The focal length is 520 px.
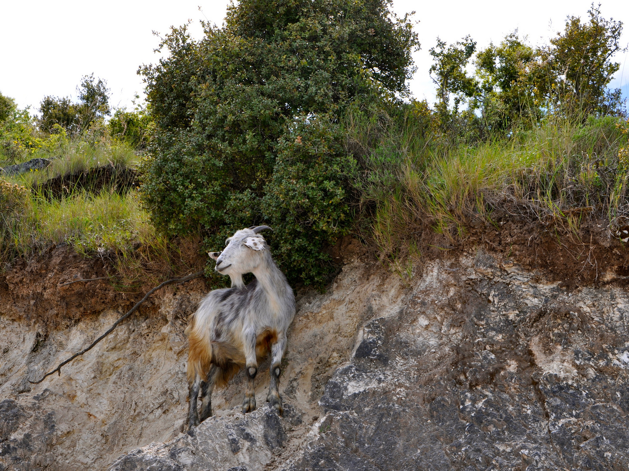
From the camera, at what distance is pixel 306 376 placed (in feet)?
17.7

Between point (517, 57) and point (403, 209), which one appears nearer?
point (403, 209)

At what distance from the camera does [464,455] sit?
13.2 feet

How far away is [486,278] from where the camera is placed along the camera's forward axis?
4.79 meters

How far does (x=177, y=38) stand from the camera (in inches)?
282

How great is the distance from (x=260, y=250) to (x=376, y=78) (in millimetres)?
3527

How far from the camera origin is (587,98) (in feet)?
20.9

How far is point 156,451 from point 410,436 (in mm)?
2204

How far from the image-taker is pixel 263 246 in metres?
5.04

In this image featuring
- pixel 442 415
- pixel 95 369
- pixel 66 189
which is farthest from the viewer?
pixel 66 189

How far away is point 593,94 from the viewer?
6.54 m

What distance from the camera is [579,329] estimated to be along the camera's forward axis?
4298 mm

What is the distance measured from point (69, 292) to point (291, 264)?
3247 millimetres

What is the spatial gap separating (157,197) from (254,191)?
114cm

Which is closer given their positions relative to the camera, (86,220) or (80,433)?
(80,433)

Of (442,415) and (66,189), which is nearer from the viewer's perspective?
(442,415)

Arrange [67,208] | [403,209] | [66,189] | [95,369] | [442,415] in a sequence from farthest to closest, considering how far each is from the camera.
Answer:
1. [66,189]
2. [67,208]
3. [95,369]
4. [403,209]
5. [442,415]

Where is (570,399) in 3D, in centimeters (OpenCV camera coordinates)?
(196, 126, 407)

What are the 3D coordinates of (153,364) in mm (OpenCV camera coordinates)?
(-2001, 1604, 6474)

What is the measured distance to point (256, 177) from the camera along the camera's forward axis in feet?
20.7

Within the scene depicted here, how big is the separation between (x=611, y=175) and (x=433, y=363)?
89.2 inches

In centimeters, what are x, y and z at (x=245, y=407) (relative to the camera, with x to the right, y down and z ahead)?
(-64, 159, 483)

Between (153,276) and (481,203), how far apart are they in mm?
4063
